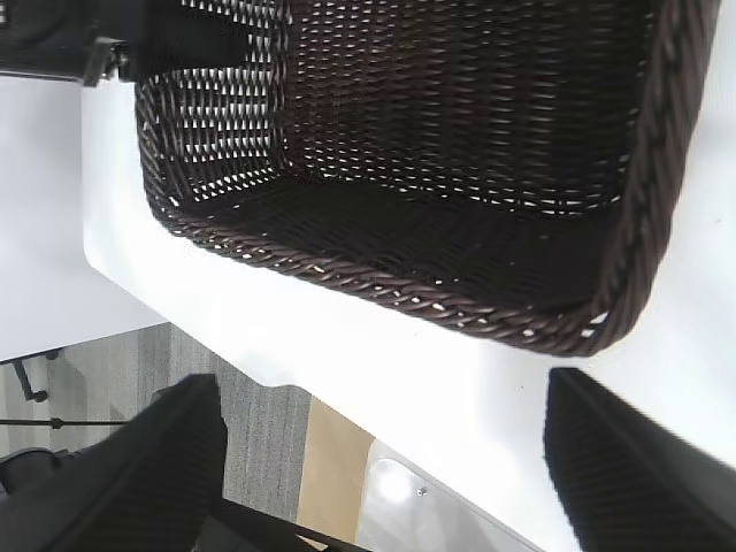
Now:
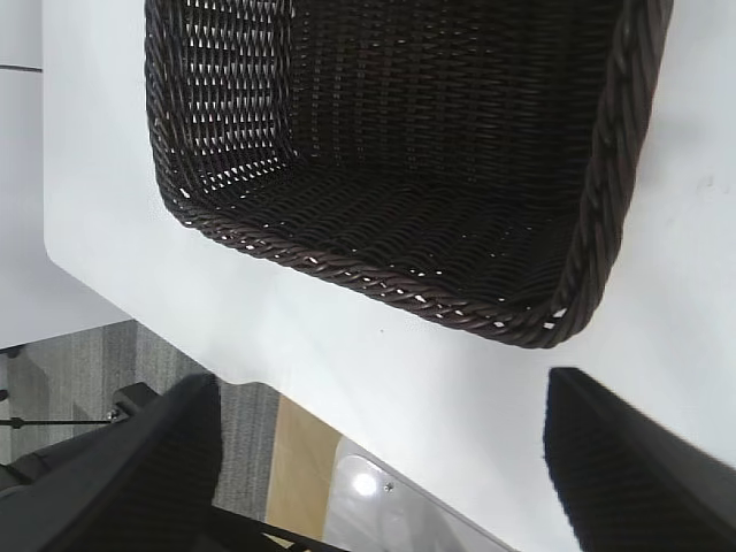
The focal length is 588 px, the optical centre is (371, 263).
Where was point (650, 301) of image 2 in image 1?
[693, 304]
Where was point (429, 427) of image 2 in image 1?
[464, 431]
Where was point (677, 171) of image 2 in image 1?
[721, 170]
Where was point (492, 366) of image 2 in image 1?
[529, 370]
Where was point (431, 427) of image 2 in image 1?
[466, 431]
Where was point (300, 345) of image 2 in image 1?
[333, 348]
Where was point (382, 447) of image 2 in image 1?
[416, 451]
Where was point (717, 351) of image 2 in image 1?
out of view
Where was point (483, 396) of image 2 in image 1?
[519, 400]
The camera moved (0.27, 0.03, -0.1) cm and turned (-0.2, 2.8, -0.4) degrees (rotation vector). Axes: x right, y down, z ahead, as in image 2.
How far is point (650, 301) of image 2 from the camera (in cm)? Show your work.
Same point in image 1: (693, 304)
Lens distortion: small
With the camera's turn undone = (693, 304) rotated by (0.2, -2.8, 0.4) degrees = (656, 303)
Disparity in x = 656 - 650 = 6 px, too small to triangulate
Depth ≈ 31.1 cm
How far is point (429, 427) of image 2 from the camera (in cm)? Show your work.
Same point in image 1: (464, 431)
Lens distortion: small
With the camera's turn undone = (464, 431) rotated by (0.2, -2.8, 0.4) degrees = (434, 428)
Disparity in x = 434 - 429 = 5 px, too small to triangulate
Depth ≈ 39.5 cm
